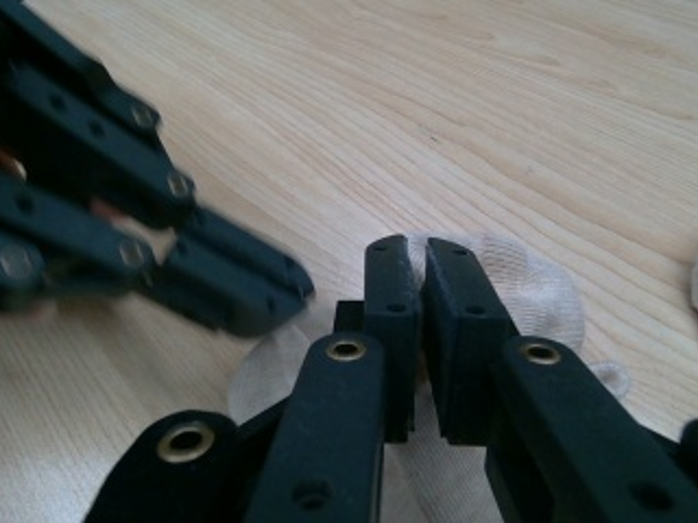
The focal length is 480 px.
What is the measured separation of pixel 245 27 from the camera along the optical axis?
13.21 inches

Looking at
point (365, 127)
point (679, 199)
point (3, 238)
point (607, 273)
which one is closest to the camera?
point (3, 238)

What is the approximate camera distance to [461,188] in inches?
8.70

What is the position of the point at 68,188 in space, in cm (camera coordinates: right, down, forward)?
(-7.9, -2.1, 13.8)

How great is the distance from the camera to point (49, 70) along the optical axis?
13.3 cm

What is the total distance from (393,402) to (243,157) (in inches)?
7.63

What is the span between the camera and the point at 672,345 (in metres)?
0.16

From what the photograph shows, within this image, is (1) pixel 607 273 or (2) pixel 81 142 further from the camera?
(1) pixel 607 273

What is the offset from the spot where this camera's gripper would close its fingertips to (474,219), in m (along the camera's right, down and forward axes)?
(0.041, -0.025, 0.097)

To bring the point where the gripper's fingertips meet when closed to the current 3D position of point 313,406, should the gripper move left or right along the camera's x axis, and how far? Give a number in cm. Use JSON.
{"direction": "left", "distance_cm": 2.0}

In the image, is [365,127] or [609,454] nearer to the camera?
[609,454]

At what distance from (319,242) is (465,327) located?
0.449ft

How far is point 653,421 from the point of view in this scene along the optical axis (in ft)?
0.48

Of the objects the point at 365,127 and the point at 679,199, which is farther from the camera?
the point at 365,127

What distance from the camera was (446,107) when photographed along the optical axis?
264mm

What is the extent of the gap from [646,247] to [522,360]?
0.17 meters

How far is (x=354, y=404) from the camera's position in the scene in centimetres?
5.7

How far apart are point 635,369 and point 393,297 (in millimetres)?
128

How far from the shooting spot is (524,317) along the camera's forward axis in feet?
0.34

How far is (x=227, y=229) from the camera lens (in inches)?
5.38

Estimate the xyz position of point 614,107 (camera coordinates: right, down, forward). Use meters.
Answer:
(0.149, -0.087, 0.257)

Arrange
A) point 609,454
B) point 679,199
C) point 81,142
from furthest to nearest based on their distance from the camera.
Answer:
point 679,199
point 81,142
point 609,454

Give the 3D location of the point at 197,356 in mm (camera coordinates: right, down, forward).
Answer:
(-53, 34, 171)

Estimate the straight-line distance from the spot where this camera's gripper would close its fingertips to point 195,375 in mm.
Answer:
93

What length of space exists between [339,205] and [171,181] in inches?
3.68

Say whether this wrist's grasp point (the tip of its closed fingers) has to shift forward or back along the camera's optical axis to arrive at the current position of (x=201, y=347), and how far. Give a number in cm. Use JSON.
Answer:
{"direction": "forward", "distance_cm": 6.1}

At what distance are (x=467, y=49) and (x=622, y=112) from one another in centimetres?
10.6
